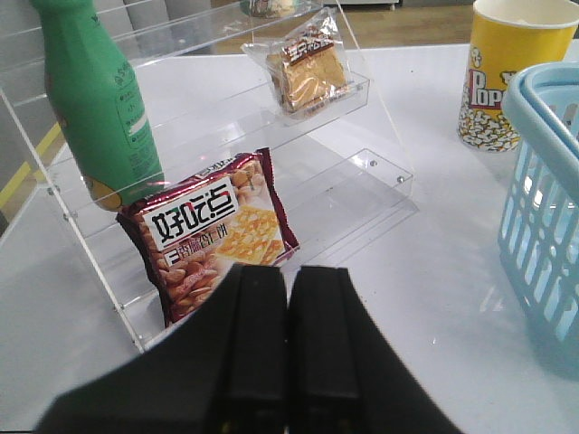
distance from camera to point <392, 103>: 71.3 cm
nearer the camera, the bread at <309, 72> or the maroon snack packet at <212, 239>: the maroon snack packet
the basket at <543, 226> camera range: 35.4 cm
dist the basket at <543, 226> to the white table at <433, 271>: 12.4 cm
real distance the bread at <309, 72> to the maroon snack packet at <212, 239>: 20.7 cm
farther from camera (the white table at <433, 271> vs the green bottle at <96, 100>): the white table
